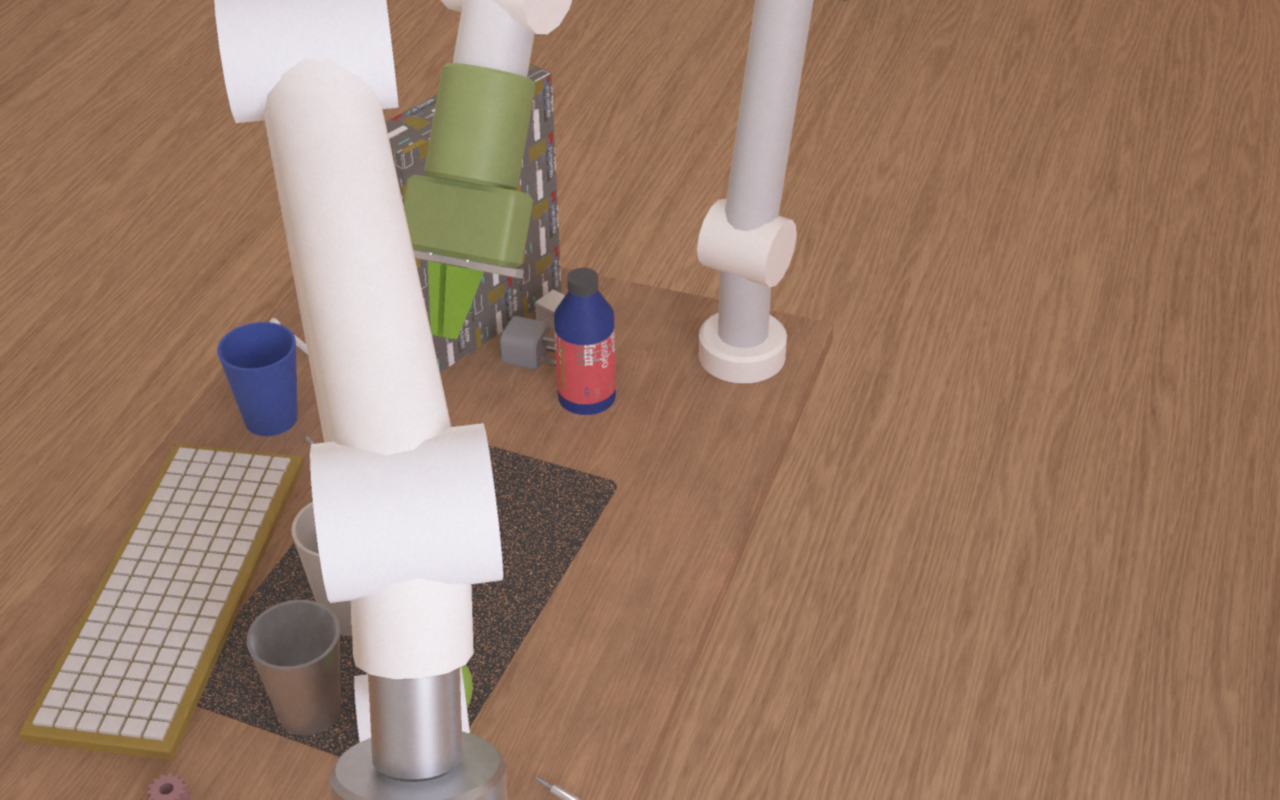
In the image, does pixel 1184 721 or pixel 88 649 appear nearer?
pixel 88 649

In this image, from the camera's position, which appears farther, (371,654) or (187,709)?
(187,709)

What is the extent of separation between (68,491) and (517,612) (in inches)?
56.32

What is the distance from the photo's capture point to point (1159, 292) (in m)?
3.031

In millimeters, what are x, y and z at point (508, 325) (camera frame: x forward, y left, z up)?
(1716, 136, 77)

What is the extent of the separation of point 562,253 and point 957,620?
111.3cm

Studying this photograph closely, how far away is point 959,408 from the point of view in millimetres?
2787

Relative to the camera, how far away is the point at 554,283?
1807mm

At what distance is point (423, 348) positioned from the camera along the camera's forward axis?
2.497ft

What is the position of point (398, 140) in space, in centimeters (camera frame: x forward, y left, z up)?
(155.1, 22.6, 24.3)

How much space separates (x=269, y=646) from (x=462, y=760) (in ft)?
1.962

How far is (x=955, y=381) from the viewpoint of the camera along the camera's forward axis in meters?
2.841

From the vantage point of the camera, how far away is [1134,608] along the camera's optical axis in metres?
2.442

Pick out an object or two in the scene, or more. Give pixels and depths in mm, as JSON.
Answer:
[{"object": "bottle", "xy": [585, 346], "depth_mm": 1611}, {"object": "cup", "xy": [296, 643], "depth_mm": 1367}]

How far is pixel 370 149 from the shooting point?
774mm

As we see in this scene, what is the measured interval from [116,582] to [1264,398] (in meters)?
2.029

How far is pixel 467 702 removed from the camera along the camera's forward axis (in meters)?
1.351

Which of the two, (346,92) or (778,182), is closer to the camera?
(346,92)
